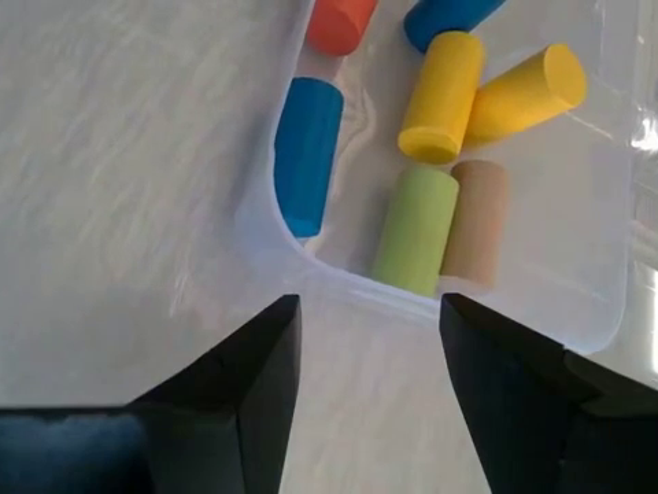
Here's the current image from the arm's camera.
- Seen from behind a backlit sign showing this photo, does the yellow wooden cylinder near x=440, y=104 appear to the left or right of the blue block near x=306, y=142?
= left
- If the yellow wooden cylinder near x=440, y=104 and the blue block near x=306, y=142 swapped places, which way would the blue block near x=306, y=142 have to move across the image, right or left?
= right
